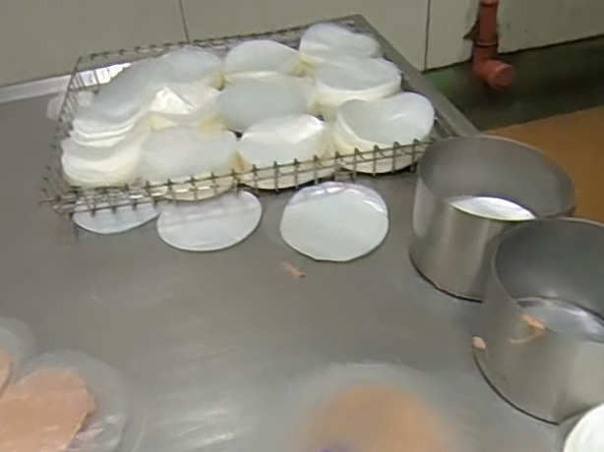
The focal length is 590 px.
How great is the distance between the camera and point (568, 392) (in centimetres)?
47.6

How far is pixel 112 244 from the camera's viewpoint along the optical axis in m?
0.705

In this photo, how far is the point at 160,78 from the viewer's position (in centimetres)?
93.0

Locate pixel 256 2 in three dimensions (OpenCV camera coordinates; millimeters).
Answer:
(-179, -877, 2299)

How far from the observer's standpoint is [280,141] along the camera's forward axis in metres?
0.772

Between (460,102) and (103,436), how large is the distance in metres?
2.223

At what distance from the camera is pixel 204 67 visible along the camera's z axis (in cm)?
96.1

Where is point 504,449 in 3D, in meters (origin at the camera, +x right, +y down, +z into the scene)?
(0.161, 0.178, 0.466)

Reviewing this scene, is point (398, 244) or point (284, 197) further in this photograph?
point (284, 197)

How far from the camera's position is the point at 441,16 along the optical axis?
2204mm

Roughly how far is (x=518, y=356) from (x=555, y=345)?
0.032m

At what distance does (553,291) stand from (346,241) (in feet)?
0.741

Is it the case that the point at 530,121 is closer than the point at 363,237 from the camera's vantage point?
No

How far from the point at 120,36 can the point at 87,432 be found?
1.847 m

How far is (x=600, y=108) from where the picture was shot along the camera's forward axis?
7.583 ft

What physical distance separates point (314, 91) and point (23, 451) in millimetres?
619

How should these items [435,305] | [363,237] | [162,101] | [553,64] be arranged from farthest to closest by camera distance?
[553,64] > [162,101] > [363,237] > [435,305]

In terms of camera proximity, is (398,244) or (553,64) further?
(553,64)

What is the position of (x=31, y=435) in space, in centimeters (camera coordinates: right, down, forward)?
(-22.0, 17.1, 47.8)

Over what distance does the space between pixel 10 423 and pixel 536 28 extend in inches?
95.75

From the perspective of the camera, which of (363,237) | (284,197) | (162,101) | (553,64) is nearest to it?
(363,237)

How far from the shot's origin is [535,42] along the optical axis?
7.900 ft

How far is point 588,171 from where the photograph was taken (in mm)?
2256
